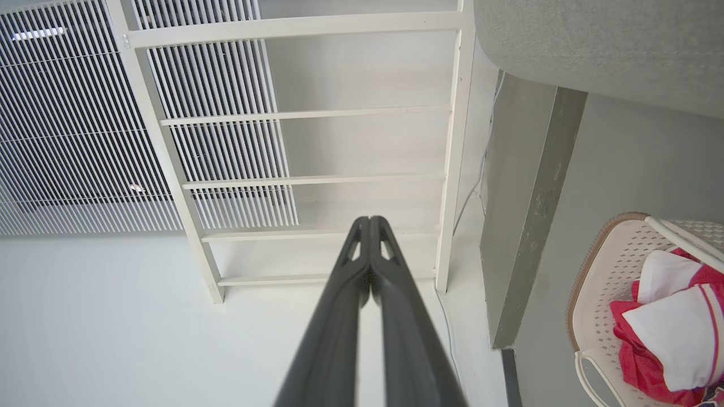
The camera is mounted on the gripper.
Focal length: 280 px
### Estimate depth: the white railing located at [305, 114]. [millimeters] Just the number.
749

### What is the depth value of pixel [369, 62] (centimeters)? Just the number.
91.7

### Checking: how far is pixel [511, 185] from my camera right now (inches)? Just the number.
31.6

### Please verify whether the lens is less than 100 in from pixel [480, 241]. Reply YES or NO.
YES

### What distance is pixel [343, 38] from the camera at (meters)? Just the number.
0.884

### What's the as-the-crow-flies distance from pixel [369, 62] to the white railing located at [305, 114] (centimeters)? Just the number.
33.2

